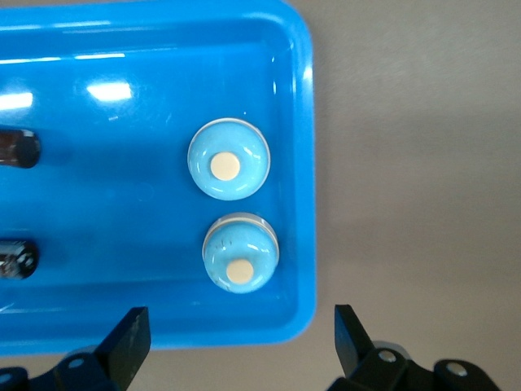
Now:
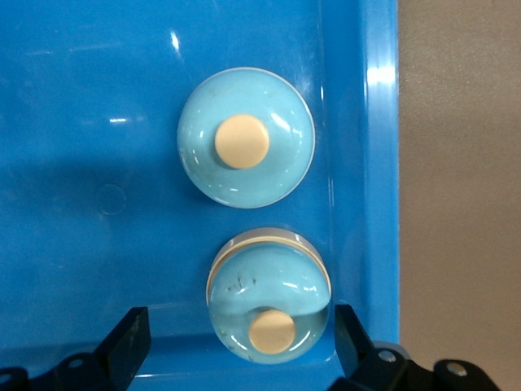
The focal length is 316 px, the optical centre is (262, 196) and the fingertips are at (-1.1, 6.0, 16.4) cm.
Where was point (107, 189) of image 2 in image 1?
[142, 185]
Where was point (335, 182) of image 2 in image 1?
[282, 185]
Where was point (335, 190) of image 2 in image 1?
[282, 189]
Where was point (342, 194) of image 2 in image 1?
[286, 192]
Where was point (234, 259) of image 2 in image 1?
[220, 230]
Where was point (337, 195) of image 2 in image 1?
[284, 193]
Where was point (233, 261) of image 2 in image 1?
[219, 232]
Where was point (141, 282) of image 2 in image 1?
[162, 243]
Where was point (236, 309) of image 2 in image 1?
[220, 259]
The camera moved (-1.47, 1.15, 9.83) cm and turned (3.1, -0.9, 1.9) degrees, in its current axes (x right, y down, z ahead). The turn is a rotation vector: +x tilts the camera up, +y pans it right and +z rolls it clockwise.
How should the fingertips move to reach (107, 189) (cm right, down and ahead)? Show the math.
Match in image 1: (142, 185)
Lens distortion: small
With the camera's turn undone = (142, 185) rotated by (-3.1, 0.9, -1.9) degrees = (148, 206)
Parallax in x = 148 - 107 = 41 px
Pixels from centre = 148 - 262 = -114 px
Depth = (focal length × move right - pixels from centre × move ahead) / parallax = (316 × (-1.47) - (-114) × 9.83) / 41 = (-464.52 - (-1120.62)) / 41 = 656.1 / 41 = 16.0 cm
Right of the camera = (x - centre x) × depth / focal length = (107 - 262) × 16.0 / 316 = -7.8 cm
Down from the camera = (y - centre y) × depth / focal length = (189 - 196) × 16.0 / 316 = -0.4 cm
From the fingertips = (right, down, depth) - fingertips = (-7.8, -0.4, 16.0) - (-1.1, 6.0, 16.4) = (-6.7, -6.4, -0.4) cm
Between the fingers? no
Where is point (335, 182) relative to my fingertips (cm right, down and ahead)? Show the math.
Match in image 1: (282, 185)
Lens distortion: small
With the camera's turn undone = (282, 185) rotated by (-3.1, 0.9, -1.9) degrees = (287, 201)
Parallax in x = 287 - 335 = -48 px
Pixels from centre = 287 - 262 = 25 px
Depth = (focal length × move right - pixels from centre × move ahead) / parallax = (316 × (-1.47) - 25 × 9.83) / (-48) = (-464.52 - 245.75) / (-48) = -710.27 / (-48) = 14.8 cm
Right of the camera = (x - centre x) × depth / focal length = (335 - 262) × 14.8 / 316 = 3.4 cm
Down from the camera = (y - centre y) × depth / focal length = (182 - 196) × 14.8 / 316 = -0.7 cm
From the fingertips = (right, down, depth) - fingertips = (3.4, -0.7, 14.8) - (-1.1, 6.0, 16.4) = (4.5, -6.7, -1.6) cm
Between the fingers? no
